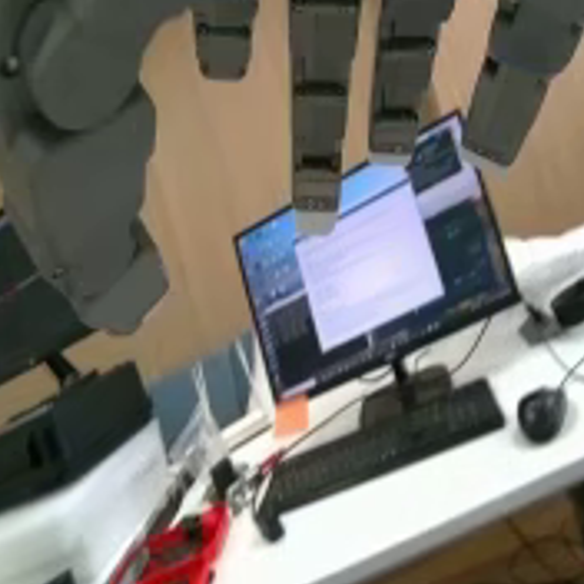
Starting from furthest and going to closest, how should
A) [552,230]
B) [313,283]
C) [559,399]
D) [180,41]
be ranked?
[180,41] > [552,230] > [313,283] > [559,399]

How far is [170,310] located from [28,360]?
1617 millimetres

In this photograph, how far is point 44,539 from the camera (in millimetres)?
905

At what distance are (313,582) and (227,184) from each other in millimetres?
2261

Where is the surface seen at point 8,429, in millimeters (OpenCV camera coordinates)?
(-636, 232, 1033)

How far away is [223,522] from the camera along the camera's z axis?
0.834m

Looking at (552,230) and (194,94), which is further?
(194,94)

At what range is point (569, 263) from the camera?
937 mm

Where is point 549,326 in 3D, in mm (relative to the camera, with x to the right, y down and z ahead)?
(534, 54, 932)

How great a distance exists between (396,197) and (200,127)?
6.565ft

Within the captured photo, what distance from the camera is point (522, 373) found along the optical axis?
82.3 centimetres

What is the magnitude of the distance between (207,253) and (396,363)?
188.9cm

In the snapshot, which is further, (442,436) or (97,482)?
(97,482)

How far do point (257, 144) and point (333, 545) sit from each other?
222.5cm

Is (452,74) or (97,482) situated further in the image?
(452,74)

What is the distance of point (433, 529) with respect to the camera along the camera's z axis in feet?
1.910

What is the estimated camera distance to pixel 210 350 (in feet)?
8.982

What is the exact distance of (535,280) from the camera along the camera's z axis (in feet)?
3.085

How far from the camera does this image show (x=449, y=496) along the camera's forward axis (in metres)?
0.620

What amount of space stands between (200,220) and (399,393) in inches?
77.53

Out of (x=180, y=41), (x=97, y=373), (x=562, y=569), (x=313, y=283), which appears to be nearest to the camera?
(x=313, y=283)

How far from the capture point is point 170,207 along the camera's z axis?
2.740 meters

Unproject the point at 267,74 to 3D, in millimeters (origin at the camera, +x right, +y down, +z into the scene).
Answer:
(-146, -960, 2625)
